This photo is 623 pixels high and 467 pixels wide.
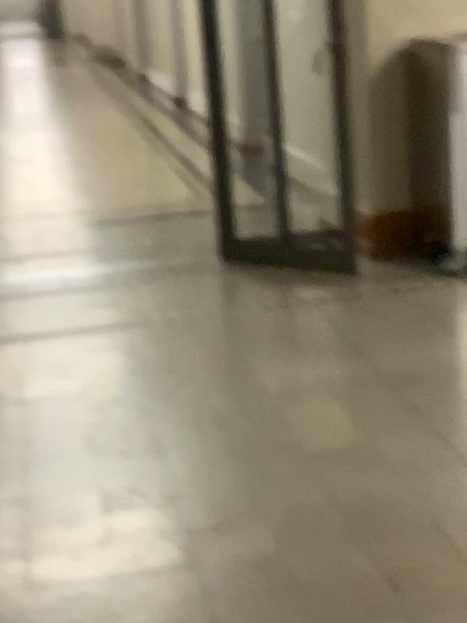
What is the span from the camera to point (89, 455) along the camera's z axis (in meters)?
3.79

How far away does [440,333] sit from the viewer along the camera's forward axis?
4.65 meters

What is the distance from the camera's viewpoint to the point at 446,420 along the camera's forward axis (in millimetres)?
3799

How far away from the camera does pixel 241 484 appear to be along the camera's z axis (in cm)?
348

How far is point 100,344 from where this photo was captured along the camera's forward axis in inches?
192

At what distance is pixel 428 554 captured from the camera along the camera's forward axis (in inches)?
116

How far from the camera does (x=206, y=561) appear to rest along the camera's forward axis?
3.04 m
